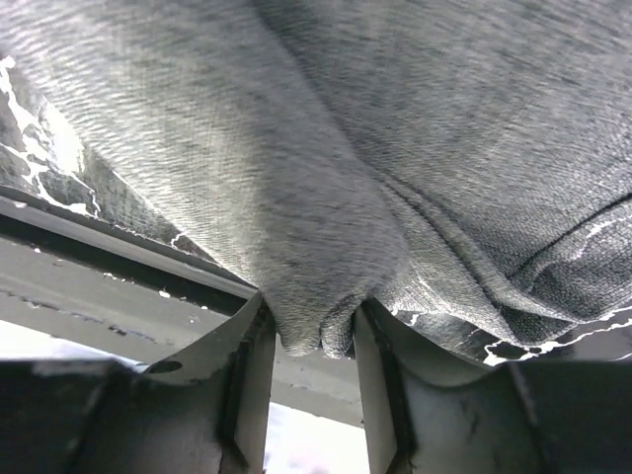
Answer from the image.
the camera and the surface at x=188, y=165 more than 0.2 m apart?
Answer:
No.
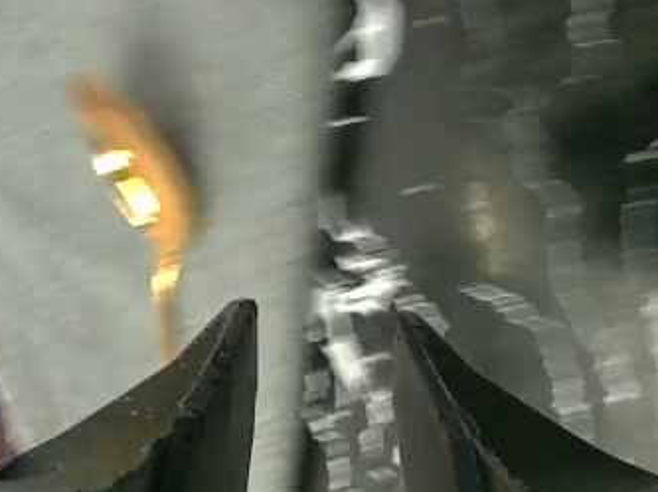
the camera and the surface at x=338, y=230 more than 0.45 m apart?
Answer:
No.
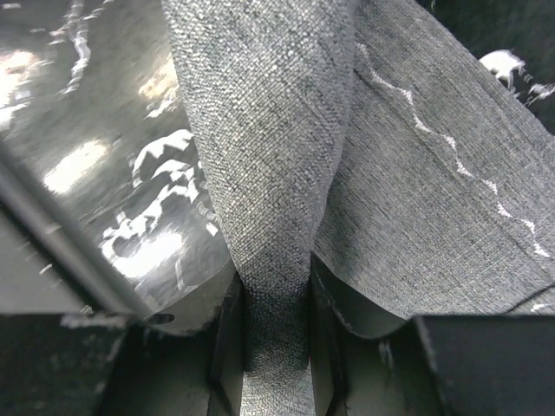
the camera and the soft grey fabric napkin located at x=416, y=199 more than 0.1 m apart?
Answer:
Yes.
